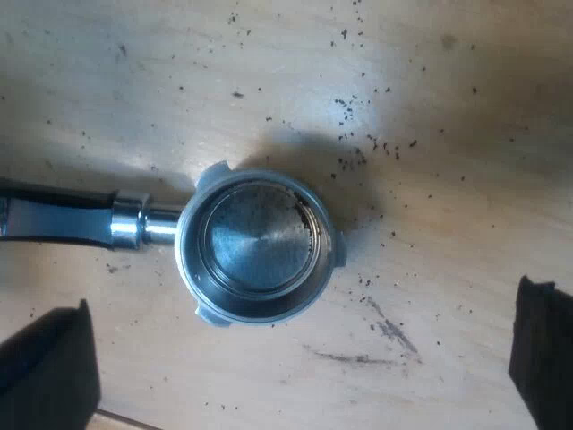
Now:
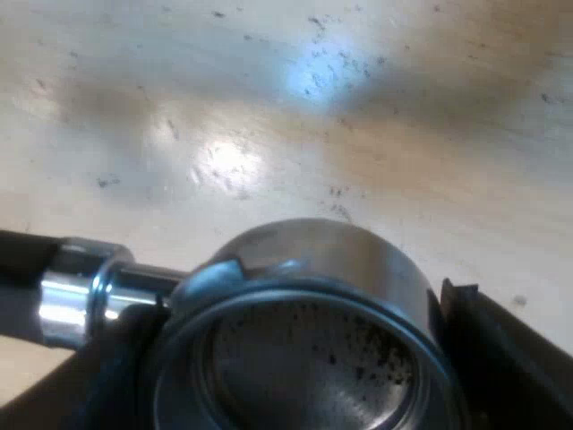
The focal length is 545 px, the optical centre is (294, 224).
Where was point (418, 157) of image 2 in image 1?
[456, 246]
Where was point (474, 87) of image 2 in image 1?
[517, 173]
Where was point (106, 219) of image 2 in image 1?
[114, 309]
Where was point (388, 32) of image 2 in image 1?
[421, 115]
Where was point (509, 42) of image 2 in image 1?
[557, 126]
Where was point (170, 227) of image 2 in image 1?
[183, 317]
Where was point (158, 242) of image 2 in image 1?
[169, 333]
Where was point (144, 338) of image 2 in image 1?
on the gripper
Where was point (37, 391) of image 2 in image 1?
on the gripper
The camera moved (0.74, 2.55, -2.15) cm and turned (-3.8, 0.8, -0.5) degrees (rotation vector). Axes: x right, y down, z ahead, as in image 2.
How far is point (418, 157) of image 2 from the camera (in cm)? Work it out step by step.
Same point in image 1: (456, 246)
Lens distortion: small
Corrected for the turn = (456, 246) rotated by (3.8, -0.8, 0.5) degrees = (448, 211)
Shift in y = 211 − 157 = 54 px
Pixels from centre = 211 − 224 = -13 px
Depth = (focal length × move down − pixels from centre × move ahead) / shift = (545 × 2.55 − (-13) × (-2.15)) / 54 = (1389.75 − 27.95) / 54 = 1361.8 / 54 = 25.2 cm
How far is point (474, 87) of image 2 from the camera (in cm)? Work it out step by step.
Same point in image 1: (517, 173)
Lens distortion: small
Corrected for the turn = (517, 173) rotated by (3.8, -0.8, 0.5) degrees = (511, 139)
Shift in y = 139 − 87 = 52 px
Pixels from centre = 139 − 224 = -85 px
Depth = (focal length × move down − pixels from centre × move ahead) / shift = (545 × 2.55 − (-85) × (-2.15)) / 52 = (1389.75 − 182.75) / 52 = 1207 / 52 = 23.2 cm
